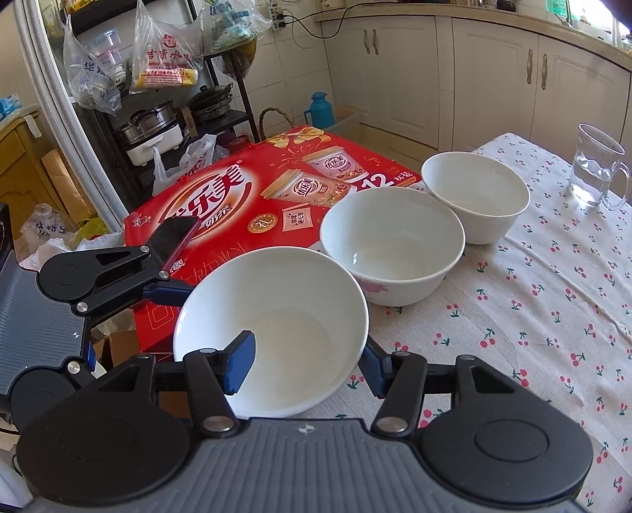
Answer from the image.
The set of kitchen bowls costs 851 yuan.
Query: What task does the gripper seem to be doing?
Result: It seems to be reaching for or handling one of the white bowls on the table.
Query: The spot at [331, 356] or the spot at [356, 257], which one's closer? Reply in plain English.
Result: It looks like the spot at [331, 356] is nearer.
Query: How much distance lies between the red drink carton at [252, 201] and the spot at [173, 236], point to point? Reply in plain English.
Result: Around 0.126 m.
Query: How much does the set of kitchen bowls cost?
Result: The set of kitchen bowls costs 851 yuan.
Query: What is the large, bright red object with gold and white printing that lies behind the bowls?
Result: It is a printed red box, apparently packaging for a food product.
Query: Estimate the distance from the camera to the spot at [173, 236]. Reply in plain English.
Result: About 0.382 m.
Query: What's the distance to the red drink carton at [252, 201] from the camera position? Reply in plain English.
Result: Around 0.418 m.
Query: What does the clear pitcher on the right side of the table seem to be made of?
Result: It seems to be made of clear glass or plastic.
